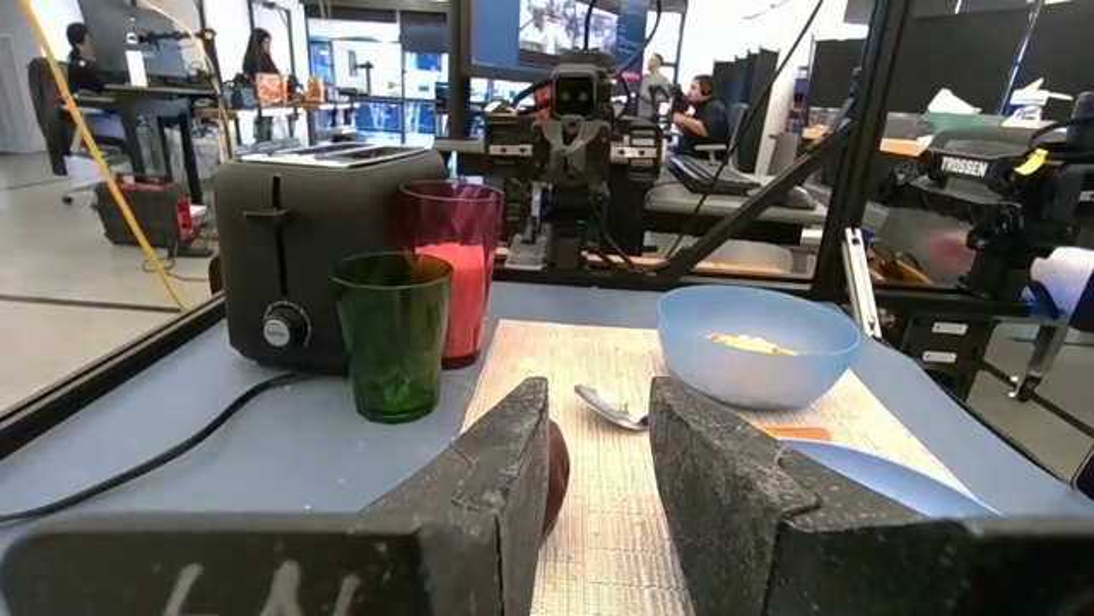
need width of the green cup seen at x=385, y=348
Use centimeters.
7.1 centimeters.
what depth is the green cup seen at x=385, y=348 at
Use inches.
15.2 inches.
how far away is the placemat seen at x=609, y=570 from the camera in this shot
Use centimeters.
29.6 centimeters.
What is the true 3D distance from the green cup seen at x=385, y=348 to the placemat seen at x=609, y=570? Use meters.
0.207 meters.
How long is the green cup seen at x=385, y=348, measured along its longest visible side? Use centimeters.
13.0 centimeters.
